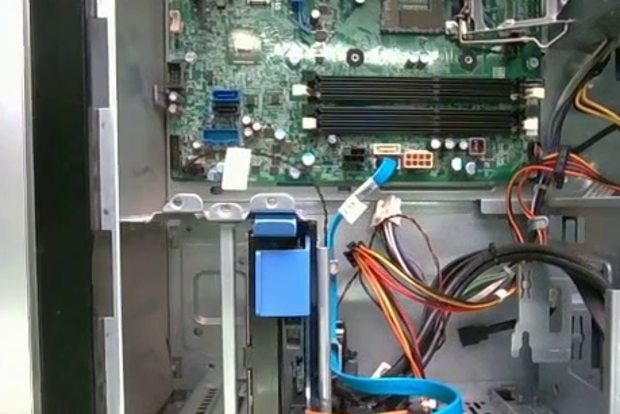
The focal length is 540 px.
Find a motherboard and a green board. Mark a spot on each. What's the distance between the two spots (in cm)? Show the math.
Motherboard: pixel (324, 56), depth ≈ 34.7 cm
Green board: pixel (247, 43), depth ≈ 34.2 cm
Difference in the image plane ≈ 5.0 cm
Depth difference = 34.7 − 34.2 = 0.5 cm
Distance = √(difference in the image plane² + depth difference²) = √(5.0² + 0.5²) = 5.0 cm
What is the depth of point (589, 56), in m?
0.368
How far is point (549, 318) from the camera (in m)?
0.321
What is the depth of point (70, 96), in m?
0.186
